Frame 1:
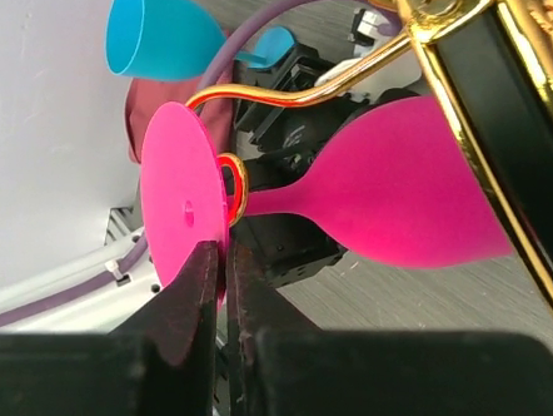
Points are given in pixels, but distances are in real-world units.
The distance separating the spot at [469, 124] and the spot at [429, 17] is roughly 0.8 in.
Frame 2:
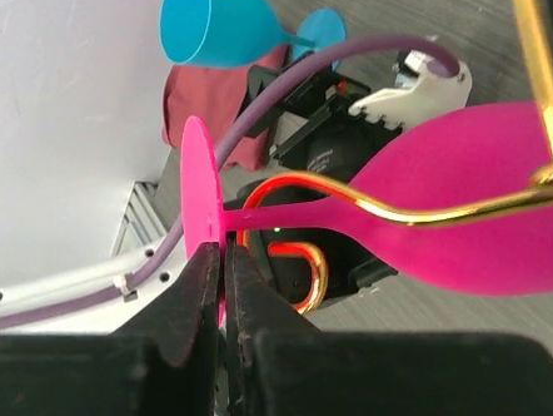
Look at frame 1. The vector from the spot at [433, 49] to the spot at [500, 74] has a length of 0.5 in.
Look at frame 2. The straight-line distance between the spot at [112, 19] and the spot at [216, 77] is 6.9 in.
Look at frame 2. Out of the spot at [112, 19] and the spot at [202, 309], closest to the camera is the spot at [202, 309].
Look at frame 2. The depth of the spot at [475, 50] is 15.5 in.
